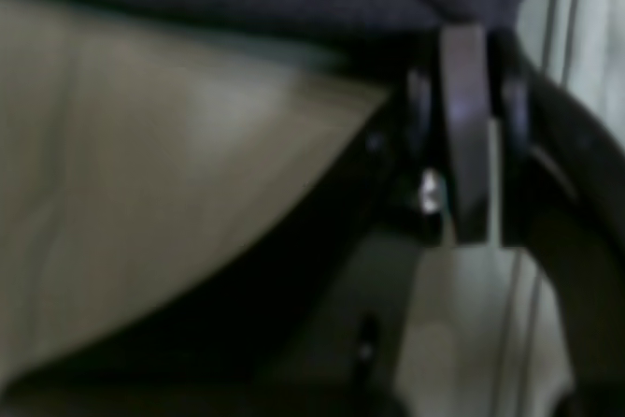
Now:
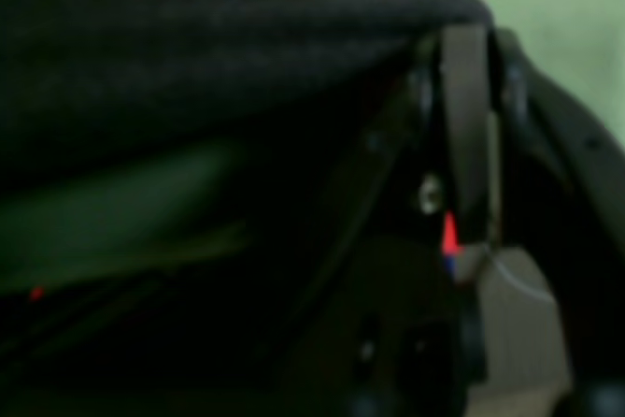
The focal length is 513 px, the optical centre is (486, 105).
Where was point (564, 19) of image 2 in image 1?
out of view
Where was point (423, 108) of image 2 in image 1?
on the gripper
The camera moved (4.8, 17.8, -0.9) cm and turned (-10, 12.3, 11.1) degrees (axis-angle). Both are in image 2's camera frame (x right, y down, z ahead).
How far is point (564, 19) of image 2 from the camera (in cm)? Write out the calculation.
In image 1: out of view, so can't triangulate
Depth ≈ 16.5 cm
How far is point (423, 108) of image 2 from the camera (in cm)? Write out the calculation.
In image 1: it moves with the camera, so can't triangulate
Depth ≈ 9.6 cm
